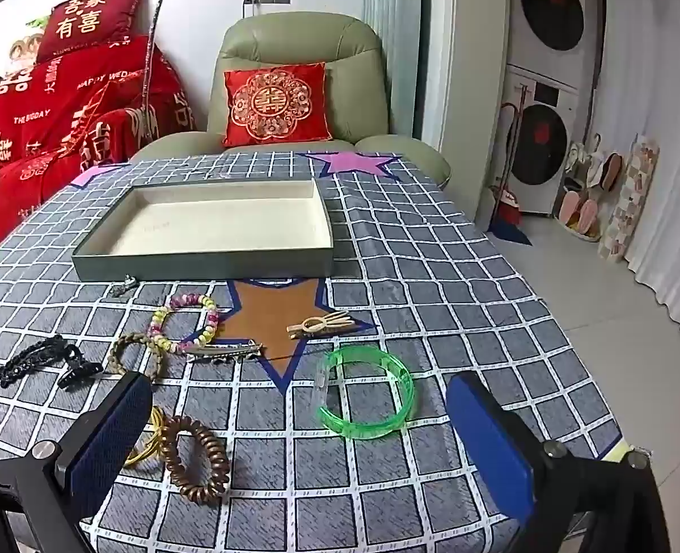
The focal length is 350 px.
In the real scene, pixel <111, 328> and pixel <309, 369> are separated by 19.1 centimetres, point to point.
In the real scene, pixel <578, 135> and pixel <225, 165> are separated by 223.9 centimetres, point to point.
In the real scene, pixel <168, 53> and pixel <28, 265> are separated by 181.9 centimetres, point to point.
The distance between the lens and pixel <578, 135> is 176.0 centimetres.
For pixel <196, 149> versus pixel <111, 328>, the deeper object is pixel <196, 149>.
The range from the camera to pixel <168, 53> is 152.4 centimetres.
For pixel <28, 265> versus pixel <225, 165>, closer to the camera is pixel <28, 265>.
